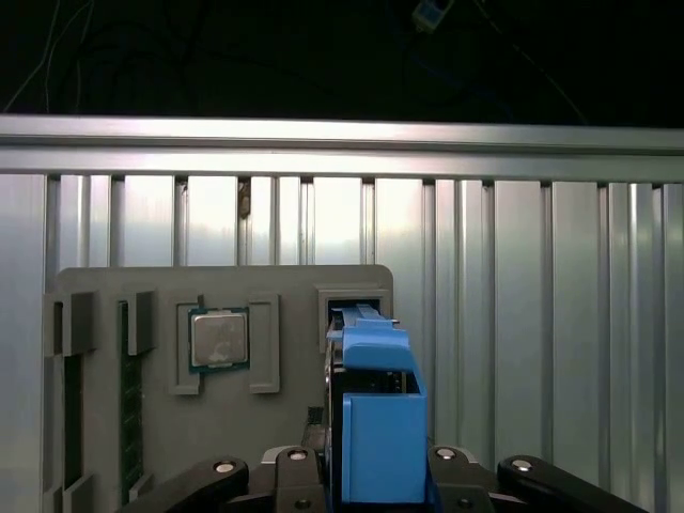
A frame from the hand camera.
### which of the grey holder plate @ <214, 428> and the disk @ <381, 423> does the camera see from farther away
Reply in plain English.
The grey holder plate, I'd say.

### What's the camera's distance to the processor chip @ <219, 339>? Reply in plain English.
25.2 centimeters.

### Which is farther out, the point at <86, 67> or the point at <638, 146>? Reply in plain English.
The point at <86, 67> is the farther one.

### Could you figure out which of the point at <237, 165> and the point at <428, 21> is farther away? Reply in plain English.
The point at <428, 21> is deeper.

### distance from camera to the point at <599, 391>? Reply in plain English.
Estimated at 28.3 centimeters.

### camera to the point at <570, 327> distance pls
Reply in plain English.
About 28.3 centimeters.

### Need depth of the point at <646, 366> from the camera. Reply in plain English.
It's 28.5 centimeters away.

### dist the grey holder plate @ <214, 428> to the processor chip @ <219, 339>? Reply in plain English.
Approximately 5.6 centimeters.

